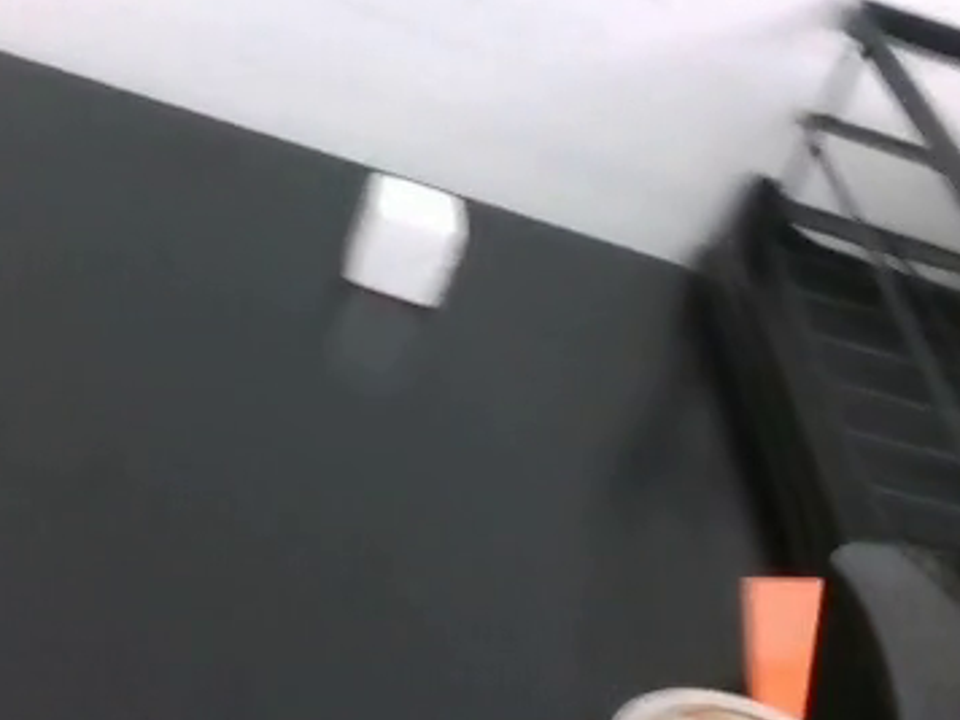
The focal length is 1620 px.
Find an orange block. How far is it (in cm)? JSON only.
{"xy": [780, 608], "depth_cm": 49.2}
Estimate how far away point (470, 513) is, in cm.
53.7
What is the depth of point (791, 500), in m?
0.591
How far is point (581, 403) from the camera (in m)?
0.614
